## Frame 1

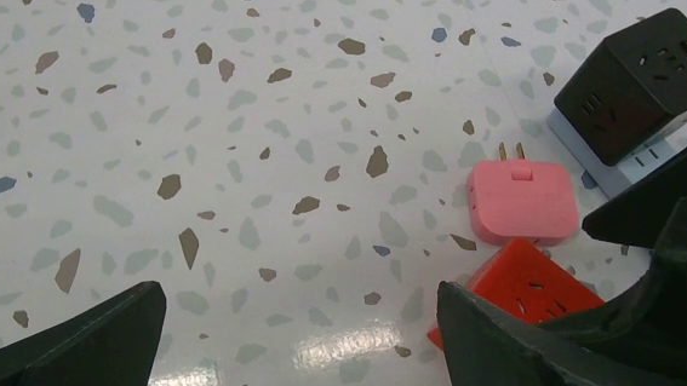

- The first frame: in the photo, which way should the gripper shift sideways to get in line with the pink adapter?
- Right.
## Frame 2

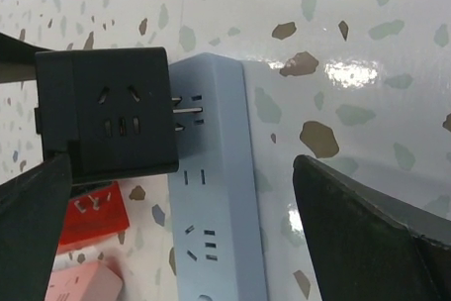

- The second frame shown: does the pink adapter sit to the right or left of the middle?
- Left.
